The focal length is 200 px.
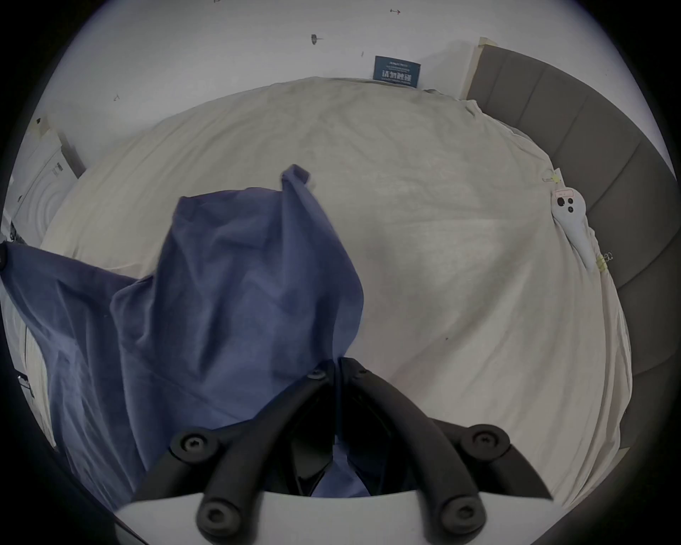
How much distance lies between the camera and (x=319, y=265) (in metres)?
0.135

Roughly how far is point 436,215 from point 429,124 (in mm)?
244

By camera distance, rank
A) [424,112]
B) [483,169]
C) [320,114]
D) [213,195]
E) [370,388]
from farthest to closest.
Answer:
[424,112], [320,114], [483,169], [213,195], [370,388]

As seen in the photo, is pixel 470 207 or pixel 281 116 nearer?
pixel 470 207

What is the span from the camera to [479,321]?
12.0cm

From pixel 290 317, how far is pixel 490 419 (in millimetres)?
160

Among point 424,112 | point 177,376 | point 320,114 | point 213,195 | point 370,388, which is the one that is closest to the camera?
point 370,388

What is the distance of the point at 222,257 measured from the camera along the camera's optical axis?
0.139 m

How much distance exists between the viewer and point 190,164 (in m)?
0.206

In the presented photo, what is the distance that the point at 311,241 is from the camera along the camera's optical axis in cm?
14.1

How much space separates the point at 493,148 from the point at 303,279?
0.391m

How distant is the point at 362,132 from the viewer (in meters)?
0.230

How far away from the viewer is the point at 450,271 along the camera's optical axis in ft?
0.448

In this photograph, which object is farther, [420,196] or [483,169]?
[483,169]

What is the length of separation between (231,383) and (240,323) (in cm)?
4.2

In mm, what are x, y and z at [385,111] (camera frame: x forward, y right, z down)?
(282, 79, -291)

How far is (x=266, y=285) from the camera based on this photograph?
13.2cm

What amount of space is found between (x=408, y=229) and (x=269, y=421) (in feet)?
0.498

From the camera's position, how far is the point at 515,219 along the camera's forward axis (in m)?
0.166

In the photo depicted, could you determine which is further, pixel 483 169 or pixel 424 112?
pixel 424 112

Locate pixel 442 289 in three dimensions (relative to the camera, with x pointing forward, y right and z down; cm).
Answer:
(13.1, 7.1, 1.2)

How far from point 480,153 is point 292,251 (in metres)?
0.315

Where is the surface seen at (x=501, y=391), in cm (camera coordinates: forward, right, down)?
(9.8, 11.6, 8.6)
